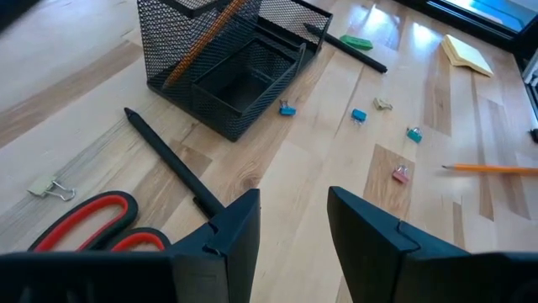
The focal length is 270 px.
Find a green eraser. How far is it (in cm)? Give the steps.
Position in the image: (356, 42)
Edges: (339, 38), (372, 46)
Span in pixels = √((372 − 339)² + (46 − 38)²) = 34 px
Physical span ≈ 5.2 cm
Depth = focal length × physical span / span in pixels = 270 × 5.2 / 34 = 41.3 cm
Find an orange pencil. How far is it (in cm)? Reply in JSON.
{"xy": [466, 167], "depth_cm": 30.1}
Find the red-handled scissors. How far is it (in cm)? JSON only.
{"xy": [111, 239], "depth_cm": 17.3}
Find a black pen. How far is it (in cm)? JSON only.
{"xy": [206, 201], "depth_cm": 20.3}
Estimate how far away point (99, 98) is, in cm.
24.1
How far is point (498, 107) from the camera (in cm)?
40.6
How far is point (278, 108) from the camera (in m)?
0.289
